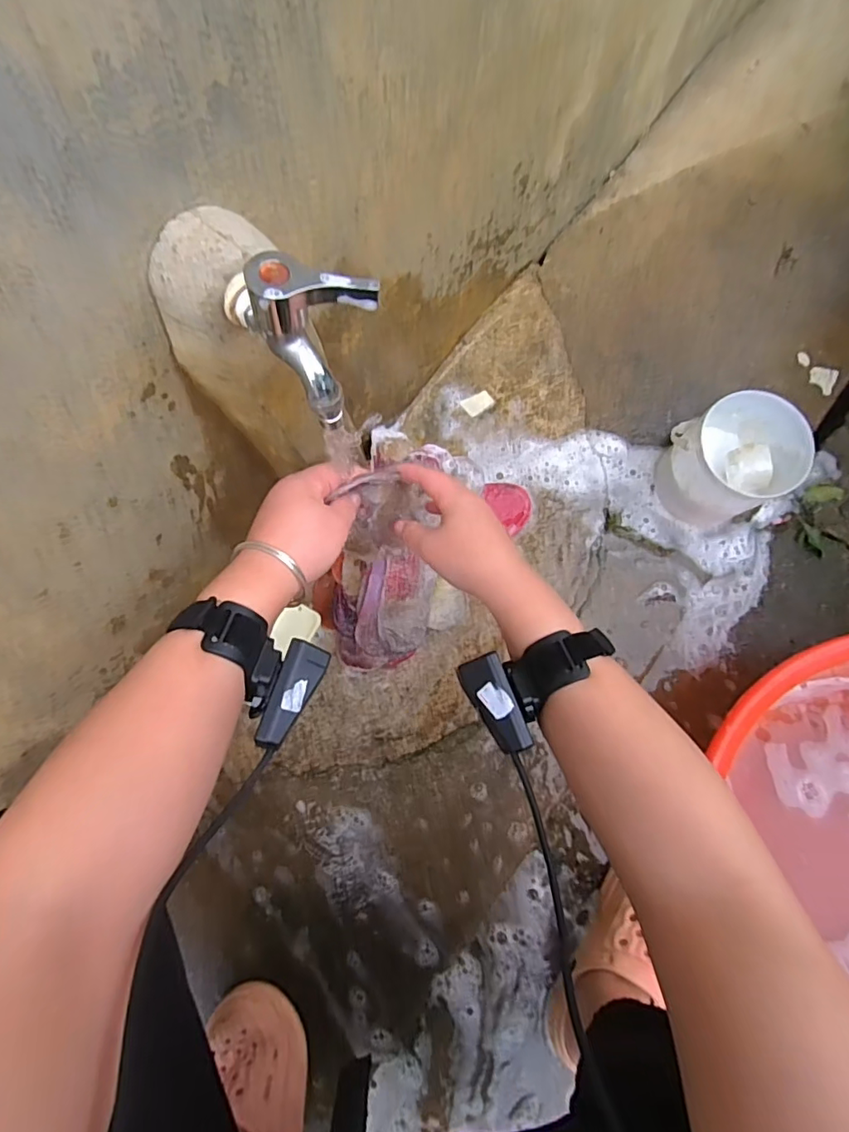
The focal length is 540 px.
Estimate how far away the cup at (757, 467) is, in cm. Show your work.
Endpoints: (655, 492), (808, 422)
True span ~ 20.7 cm
Apparent span = sqrt((808 - 655)**2 + (492 - 422)**2) = 168 px
Distance from the camera = focal length * true span / apparent span = 540 * 20.7 / 168 = 66.5 cm
